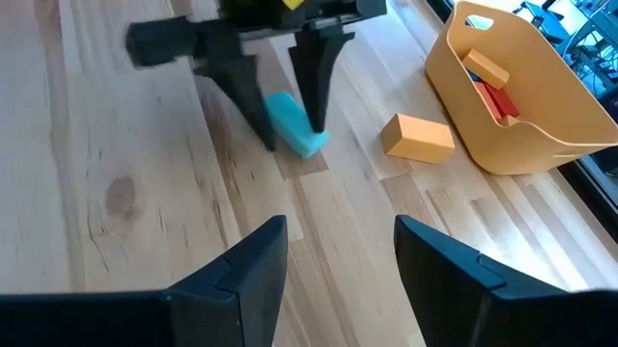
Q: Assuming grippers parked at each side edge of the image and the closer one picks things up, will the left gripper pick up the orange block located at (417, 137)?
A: no
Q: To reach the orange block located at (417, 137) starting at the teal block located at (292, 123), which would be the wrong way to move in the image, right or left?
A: left
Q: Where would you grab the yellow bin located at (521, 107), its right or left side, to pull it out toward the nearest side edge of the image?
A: right
